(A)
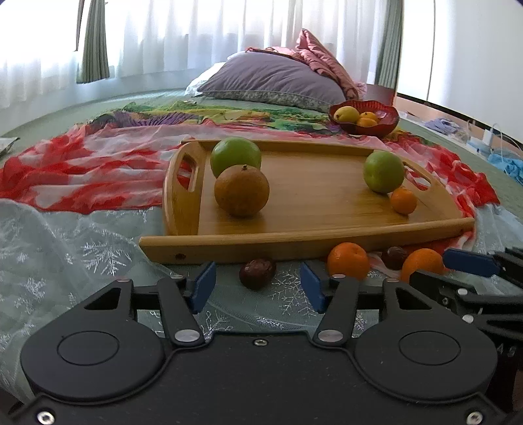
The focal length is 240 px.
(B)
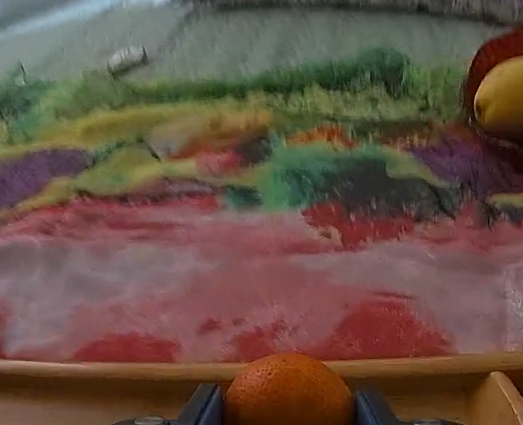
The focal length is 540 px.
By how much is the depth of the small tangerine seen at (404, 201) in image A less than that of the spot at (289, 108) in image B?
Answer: 28.2 cm
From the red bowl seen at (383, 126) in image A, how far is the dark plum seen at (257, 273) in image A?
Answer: 58.8 cm
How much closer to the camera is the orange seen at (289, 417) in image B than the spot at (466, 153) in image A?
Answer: 53.5 cm
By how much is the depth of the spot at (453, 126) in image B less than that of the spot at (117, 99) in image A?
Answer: 75.6 cm
